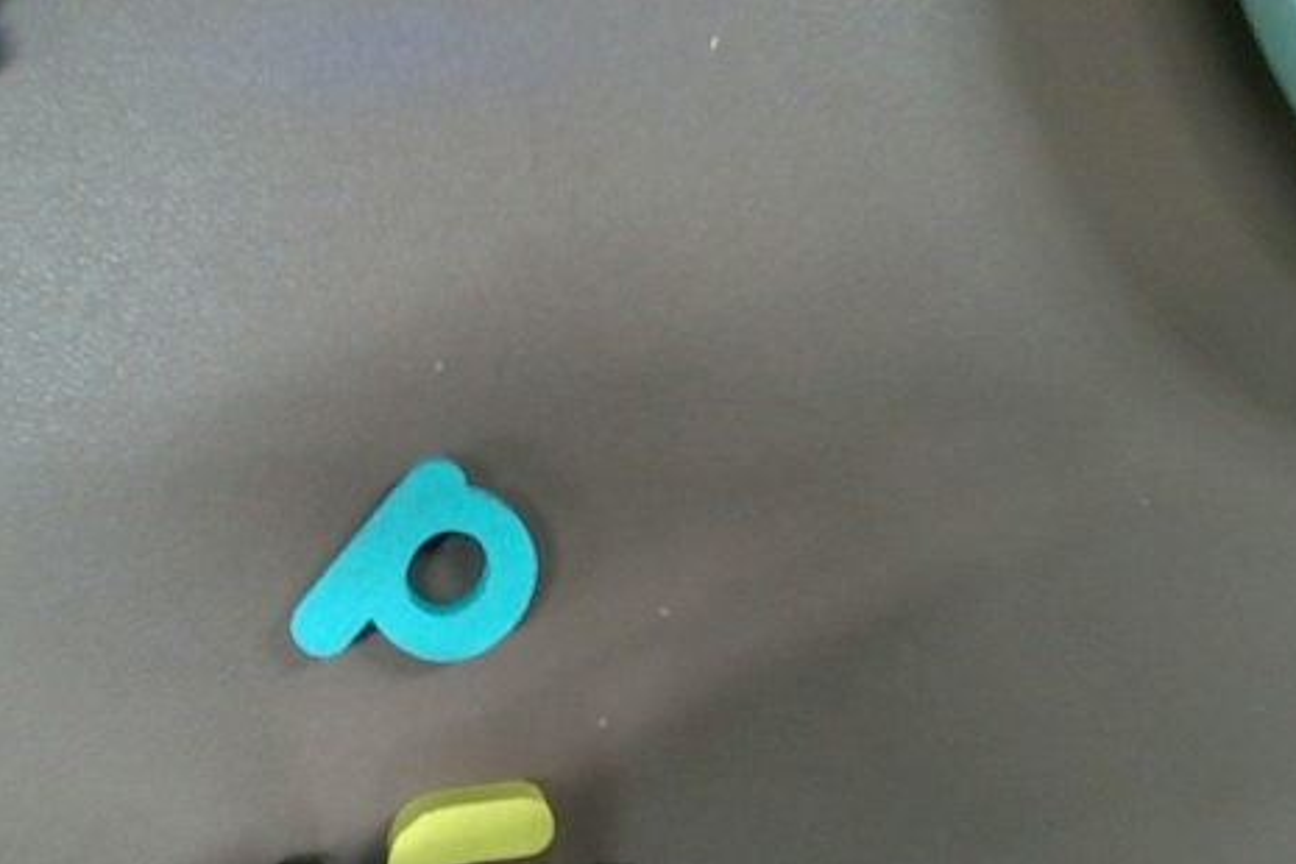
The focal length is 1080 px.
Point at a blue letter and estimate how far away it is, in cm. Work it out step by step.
Position in the image: (366, 589)
Endpoints: (355, 535), (488, 645)
Apparent size = √((488 − 355)² + (645 − 535)²) = 173 px
True size ≈ 2.3 cm
Depth = focal length × true size / apparent size = 1080 × 2.3 / 173 = 14.4 cm
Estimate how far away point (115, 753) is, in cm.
15.0
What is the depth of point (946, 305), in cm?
15.8
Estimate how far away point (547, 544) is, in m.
0.15
